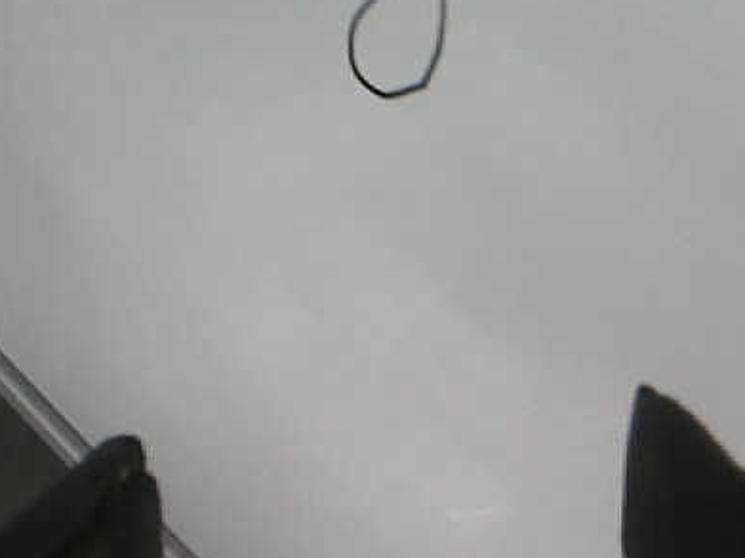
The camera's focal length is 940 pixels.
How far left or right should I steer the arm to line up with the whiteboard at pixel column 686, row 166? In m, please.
0.096 m to the right
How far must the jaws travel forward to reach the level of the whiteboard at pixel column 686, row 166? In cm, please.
19.8 cm
